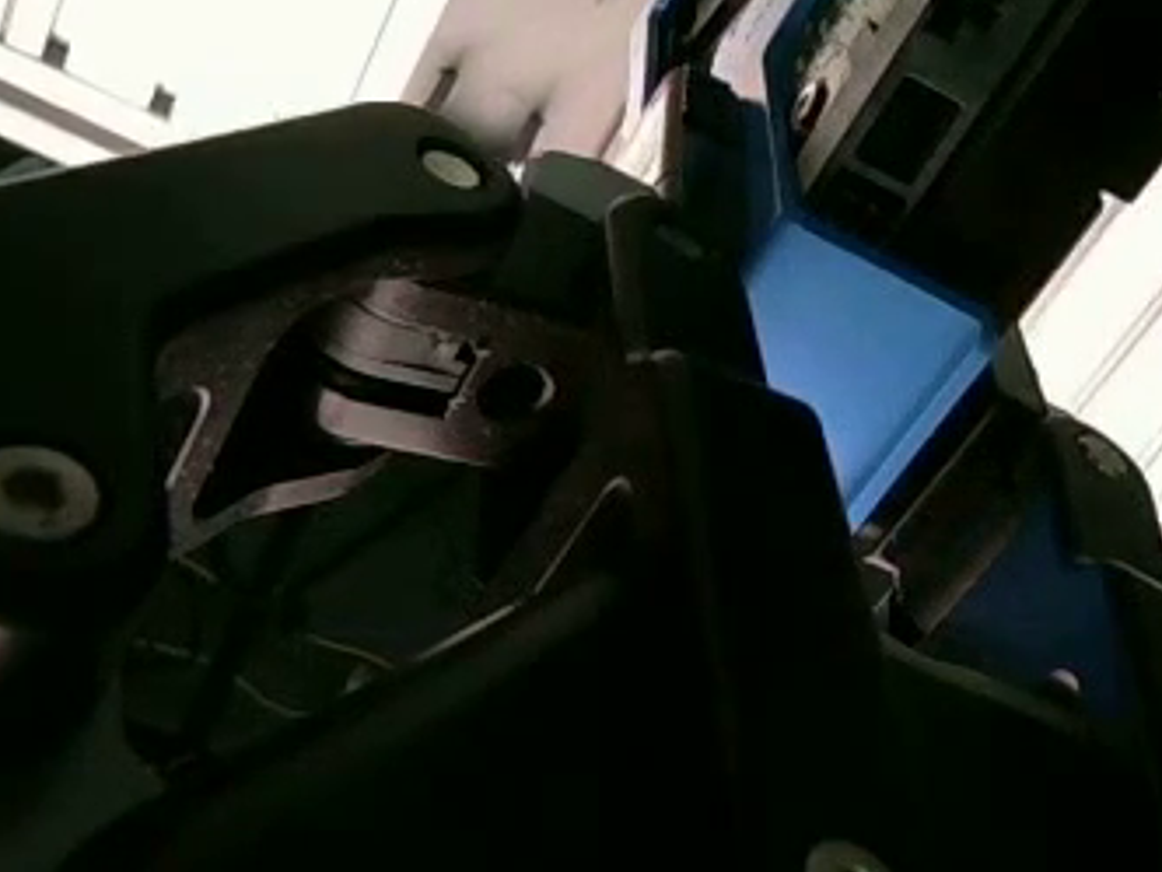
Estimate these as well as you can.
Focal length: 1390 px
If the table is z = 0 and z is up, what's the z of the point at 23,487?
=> approx. 40.6 cm
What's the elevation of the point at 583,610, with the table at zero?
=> approx. 39.7 cm
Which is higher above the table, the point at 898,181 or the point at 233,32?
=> the point at 898,181
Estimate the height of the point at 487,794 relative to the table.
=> approx. 41.3 cm
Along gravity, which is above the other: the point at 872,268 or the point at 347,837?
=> the point at 347,837
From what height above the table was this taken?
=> approx. 46.0 cm
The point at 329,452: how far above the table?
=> approx. 37.5 cm
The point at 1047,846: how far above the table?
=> approx. 40.5 cm
